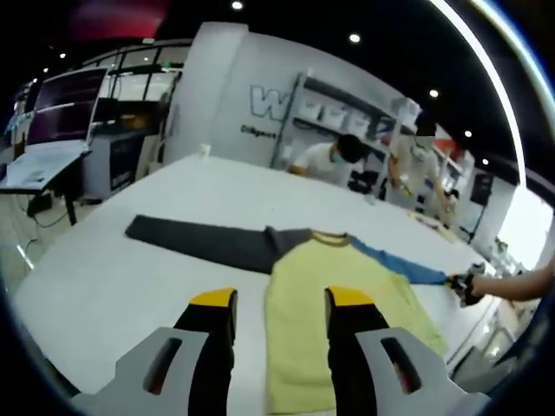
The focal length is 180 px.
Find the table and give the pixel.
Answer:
(104, 277)

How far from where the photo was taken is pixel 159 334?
50mm
